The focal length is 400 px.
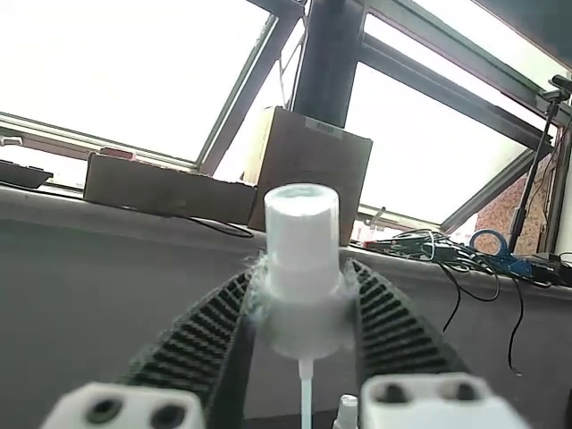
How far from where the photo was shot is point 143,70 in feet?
2.590

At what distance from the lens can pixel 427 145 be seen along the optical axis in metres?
1.101

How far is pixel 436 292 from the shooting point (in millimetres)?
722

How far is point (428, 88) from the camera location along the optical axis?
92.7 cm

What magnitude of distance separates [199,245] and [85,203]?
13.4 cm

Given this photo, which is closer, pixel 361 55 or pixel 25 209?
pixel 25 209

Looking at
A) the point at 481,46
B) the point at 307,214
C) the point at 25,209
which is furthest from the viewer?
the point at 481,46

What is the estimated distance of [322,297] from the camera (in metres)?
0.113

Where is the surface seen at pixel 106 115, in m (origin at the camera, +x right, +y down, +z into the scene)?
(-0.372, -0.205, 0.841)

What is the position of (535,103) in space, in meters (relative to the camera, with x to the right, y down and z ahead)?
(0.673, -0.300, 1.090)

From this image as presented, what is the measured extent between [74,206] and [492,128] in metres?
1.019

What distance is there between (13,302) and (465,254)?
2.403 ft

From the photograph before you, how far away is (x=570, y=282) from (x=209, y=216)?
3.029ft

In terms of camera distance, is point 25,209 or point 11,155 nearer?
point 25,209

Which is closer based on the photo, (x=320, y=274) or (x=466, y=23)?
(x=320, y=274)

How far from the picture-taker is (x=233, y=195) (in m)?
0.478

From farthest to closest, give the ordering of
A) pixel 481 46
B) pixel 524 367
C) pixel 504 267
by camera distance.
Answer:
pixel 481 46, pixel 524 367, pixel 504 267

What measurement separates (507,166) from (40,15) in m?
1.242

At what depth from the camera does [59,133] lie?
2.693 feet

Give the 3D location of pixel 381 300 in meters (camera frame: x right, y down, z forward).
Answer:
(0.026, 0.023, 0.109)

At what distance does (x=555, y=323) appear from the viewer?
907 millimetres

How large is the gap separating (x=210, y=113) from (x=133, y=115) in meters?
0.160

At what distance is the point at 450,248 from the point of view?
77.7 centimetres
